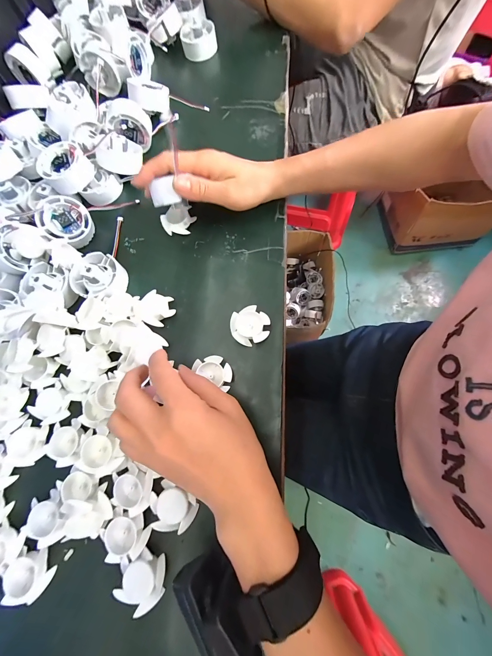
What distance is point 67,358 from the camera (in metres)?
0.26

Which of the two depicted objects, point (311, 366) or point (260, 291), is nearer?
point (260, 291)

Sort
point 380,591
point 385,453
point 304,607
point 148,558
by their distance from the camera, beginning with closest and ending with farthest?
1. point 304,607
2. point 148,558
3. point 385,453
4. point 380,591

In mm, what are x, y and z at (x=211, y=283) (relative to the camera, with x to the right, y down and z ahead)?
(-39, -51, 290)

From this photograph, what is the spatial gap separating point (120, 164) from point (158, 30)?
254 millimetres

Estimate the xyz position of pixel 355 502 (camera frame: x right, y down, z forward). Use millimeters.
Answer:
(167, 265, 384)

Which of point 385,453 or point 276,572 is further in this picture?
point 385,453

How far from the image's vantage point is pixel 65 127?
1.061ft

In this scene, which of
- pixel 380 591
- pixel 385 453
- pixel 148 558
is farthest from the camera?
pixel 380 591

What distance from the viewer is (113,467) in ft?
0.74

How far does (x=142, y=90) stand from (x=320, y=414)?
572 millimetres

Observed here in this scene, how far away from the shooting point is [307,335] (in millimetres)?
805

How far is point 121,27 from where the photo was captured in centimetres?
38.4

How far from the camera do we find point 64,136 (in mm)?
329

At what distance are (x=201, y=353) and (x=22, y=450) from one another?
19.2cm

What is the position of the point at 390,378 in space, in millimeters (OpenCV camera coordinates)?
(216, 75, 378)

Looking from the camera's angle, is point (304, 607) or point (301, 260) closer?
point (304, 607)

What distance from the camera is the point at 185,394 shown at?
0.600 ft

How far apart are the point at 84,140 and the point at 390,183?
1.255 ft

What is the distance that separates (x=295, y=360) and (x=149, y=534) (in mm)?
390

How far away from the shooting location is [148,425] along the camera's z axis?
0.577 ft

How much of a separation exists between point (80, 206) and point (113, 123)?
0.392ft

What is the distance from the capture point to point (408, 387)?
0.29 meters
